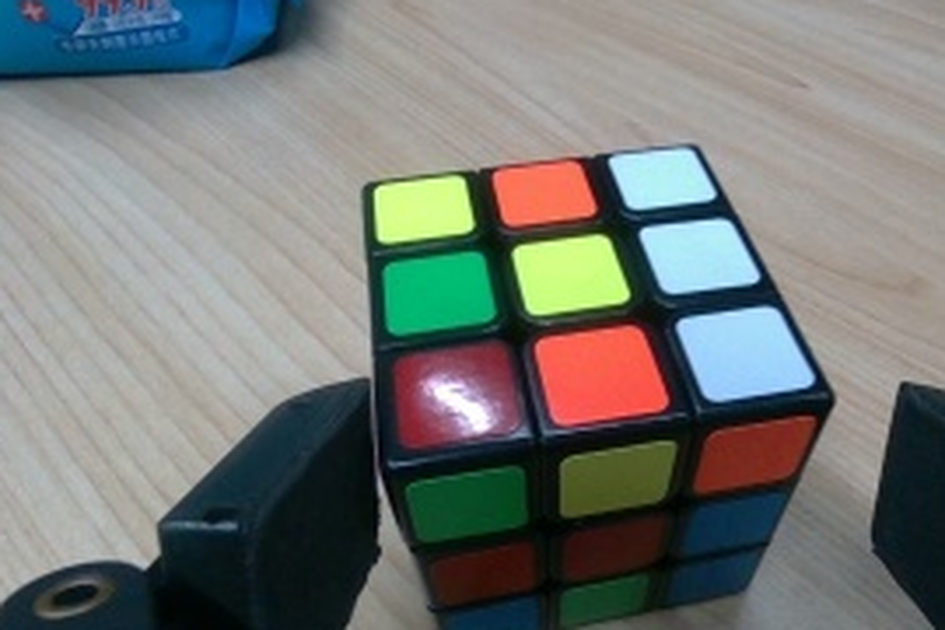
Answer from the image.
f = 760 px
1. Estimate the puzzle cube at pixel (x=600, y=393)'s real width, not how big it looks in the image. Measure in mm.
The real-world width of the puzzle cube at pixel (x=600, y=393) is close to 45 mm.
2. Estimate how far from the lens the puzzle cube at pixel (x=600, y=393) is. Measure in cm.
Relative to the camera, the puzzle cube at pixel (x=600, y=393) sits at a depth of 7.7 cm.
